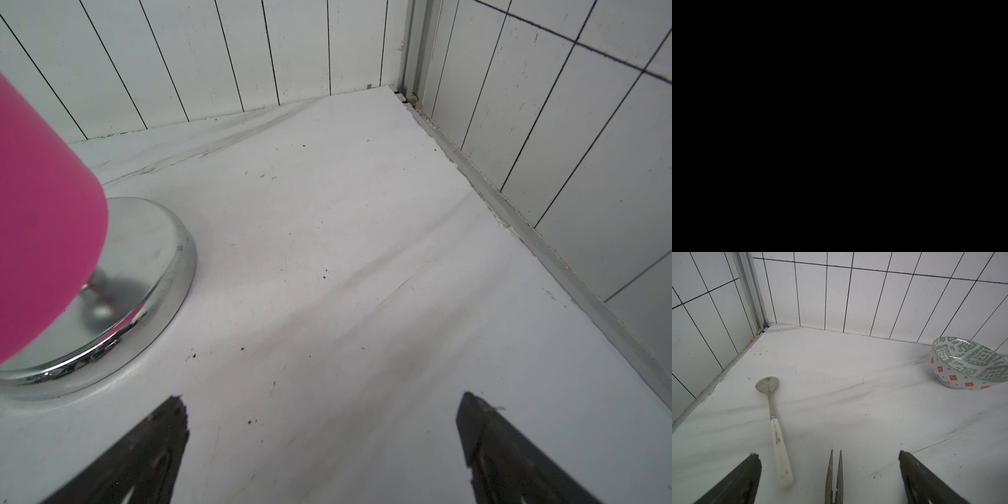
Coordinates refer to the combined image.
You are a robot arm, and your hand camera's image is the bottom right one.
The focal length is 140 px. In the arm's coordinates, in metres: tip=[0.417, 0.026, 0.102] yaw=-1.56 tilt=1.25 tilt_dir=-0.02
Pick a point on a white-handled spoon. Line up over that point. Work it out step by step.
White-handled spoon: pixel (774, 426)
Where the gripper would land: (821, 486)
Error right in the image ≈ -0.066 m
Error up in the image ≈ 0.064 m
Image right, in the arm's axes = (cos(yaw), sin(yaw)) = (cos(-1.56), sin(-1.56)) = (0.011, -1.000)
Image up, in the arm's axes = (-sin(yaw), cos(yaw)) = (1.000, 0.011)
Move = error right × image right + error up × image up = -0.066 × (0.011, -1.000) + 0.064 × (1.000, 0.011) = (0.063, 0.067) m
New position = tip + move = (0.417, 0.026) + (0.063, 0.067) = (0.480, 0.093) m
Distance to move = √(0.063² + 0.067²) = 0.092 m
Lined up before moving (within 0.02 m)? 0.092 ≥ 0.02, so no
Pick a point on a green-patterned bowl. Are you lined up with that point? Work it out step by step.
Green-patterned bowl: pixel (971, 362)
Where the gripper would land: (821, 486)
Error right in the image ≈ 0.295 m
Error up in the image ≈ 0.187 m
Image right, in the arm's axes = (cos(yaw), sin(yaw)) = (cos(-1.56), sin(-1.56)) = (0.011, -1.000)
Image up, in the arm's axes = (-sin(yaw), cos(yaw)) = (1.000, 0.011)
Move = error right × image right + error up × image up = 0.295 × (0.011, -1.000) + 0.187 × (1.000, 0.011) = (0.190, -0.293) m
New position = tip + move = (0.417, 0.026) + (0.190, -0.293) = (0.607, -0.267) m
Distance to move = √(0.190² + (-0.293)²) = 0.349 m
Lined up (within 0.02 m)? 0.349 ≥ 0.02, so no
